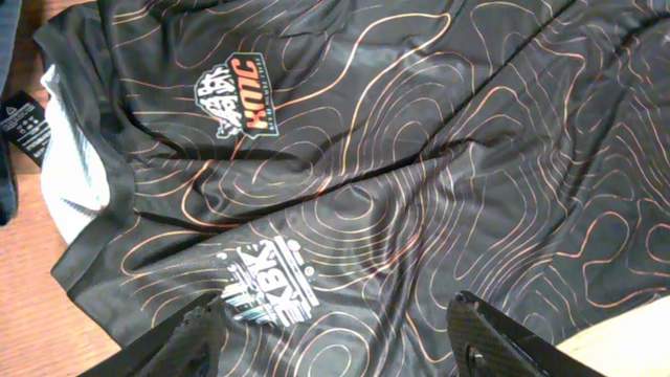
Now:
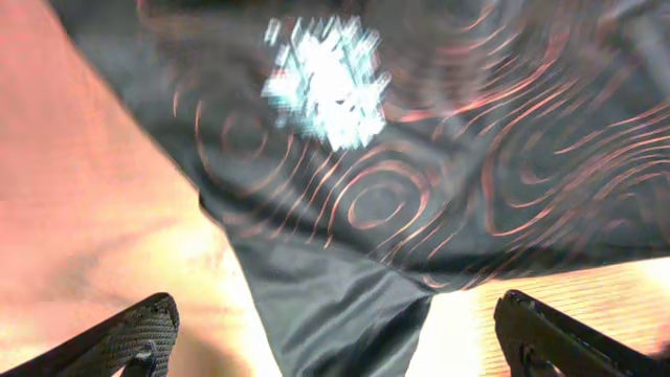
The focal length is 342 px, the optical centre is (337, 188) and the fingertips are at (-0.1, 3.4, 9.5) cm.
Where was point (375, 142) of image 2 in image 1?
[317, 314]
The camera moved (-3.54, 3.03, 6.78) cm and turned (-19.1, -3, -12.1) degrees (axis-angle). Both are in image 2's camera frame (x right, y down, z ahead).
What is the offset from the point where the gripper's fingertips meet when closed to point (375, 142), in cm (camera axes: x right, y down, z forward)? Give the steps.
In image 1: (317, 314)
Lens distortion: small
Without the rotation = (317, 314) rotated by (19.1, 3, 12.1) degrees = (323, 191)
Parallax in x = 323 - 375 = -52 px
Pixels from centre = 323 - 337 = -14 px
Depth = (focal length * move right - pixels from centre * move ahead) / parallax = (342 * (-3.54) - (-14) * 6.78) / (-52) = (-1210.68 - (-94.92)) / (-52) = -1115.76 / (-52) = 21.5 cm
Right of the camera = (x - centre x) * depth / focal length = (375 - 337) * 21.5 / 342 = 2.4 cm
Down from the camera = (y - centre y) * depth / focal length = (142 - 188) * 21.5 / 342 = -2.9 cm
Offset = (right, down, depth) - fingertips = (2.4, -2.9, 21.5) - (-0.1, 3.4, 9.5) = (2.5, -6.3, 12.0) cm
Between the fingers? no
